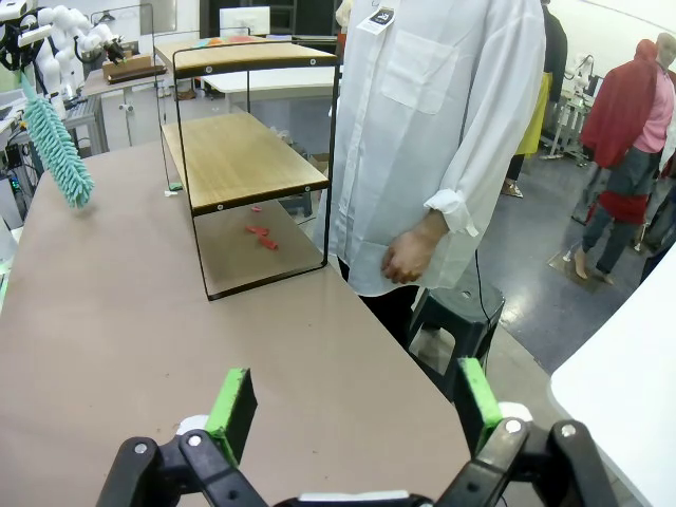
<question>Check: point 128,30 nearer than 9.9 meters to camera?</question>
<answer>yes</answer>
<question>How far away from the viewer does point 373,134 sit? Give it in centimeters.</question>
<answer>Around 71.3 centimeters.</answer>
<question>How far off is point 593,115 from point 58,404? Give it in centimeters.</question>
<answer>247.2 centimeters or so.</answer>
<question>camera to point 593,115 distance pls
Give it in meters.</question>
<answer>The camera is 1.711 meters from point 593,115.</answer>
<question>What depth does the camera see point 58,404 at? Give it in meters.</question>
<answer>Maybe 0.381 meters.</answer>
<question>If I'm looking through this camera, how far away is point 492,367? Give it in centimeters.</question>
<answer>About 153.0 centimeters from the camera.</answer>
